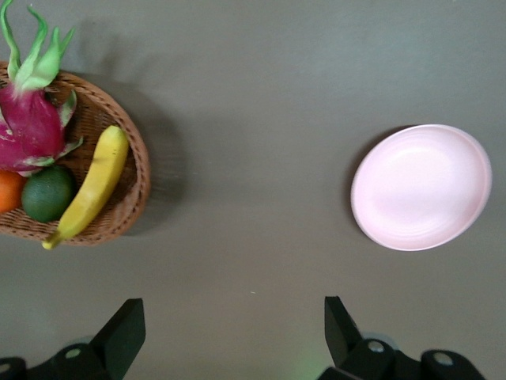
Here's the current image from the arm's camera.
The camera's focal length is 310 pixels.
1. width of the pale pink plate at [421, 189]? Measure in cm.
about 20.0 cm
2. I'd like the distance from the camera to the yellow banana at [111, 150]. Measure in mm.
about 402 mm
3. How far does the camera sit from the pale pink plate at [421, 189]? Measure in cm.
about 46.6 cm
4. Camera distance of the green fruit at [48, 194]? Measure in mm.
about 424 mm
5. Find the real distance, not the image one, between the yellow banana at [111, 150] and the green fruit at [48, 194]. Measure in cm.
about 11.7 cm
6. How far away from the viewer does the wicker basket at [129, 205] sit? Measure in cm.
about 44.1 cm
